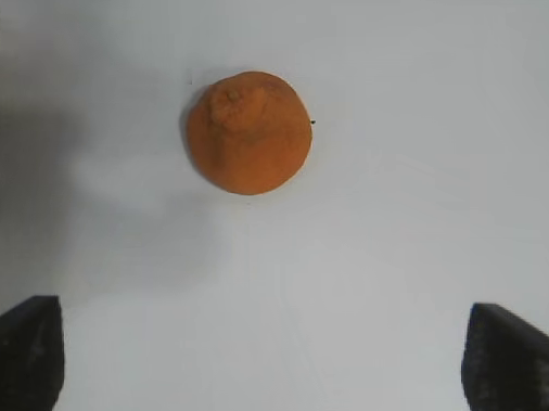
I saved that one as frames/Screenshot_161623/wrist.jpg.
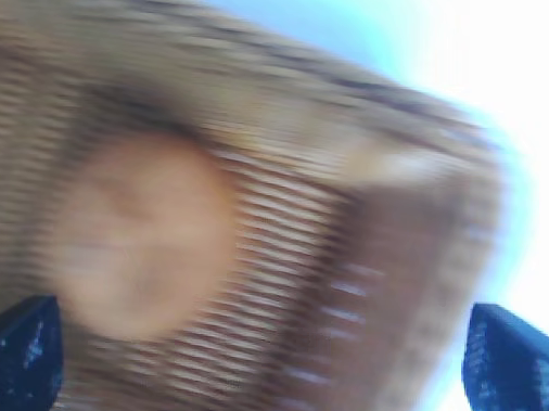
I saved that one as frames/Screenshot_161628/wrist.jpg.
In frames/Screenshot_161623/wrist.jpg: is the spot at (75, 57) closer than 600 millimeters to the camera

yes

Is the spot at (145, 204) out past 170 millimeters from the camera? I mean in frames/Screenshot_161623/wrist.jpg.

yes

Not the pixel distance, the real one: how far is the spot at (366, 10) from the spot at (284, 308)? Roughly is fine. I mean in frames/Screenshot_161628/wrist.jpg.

approx. 143 millimeters

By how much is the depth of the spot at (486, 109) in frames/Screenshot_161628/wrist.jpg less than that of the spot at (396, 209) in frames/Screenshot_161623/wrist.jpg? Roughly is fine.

94 millimeters

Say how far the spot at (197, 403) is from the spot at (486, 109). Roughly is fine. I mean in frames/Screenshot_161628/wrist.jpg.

approx. 191 millimeters

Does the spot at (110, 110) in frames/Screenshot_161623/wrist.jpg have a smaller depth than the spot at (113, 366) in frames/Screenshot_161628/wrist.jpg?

no

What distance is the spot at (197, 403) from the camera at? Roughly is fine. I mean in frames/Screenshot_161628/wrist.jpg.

approx. 259 millimeters

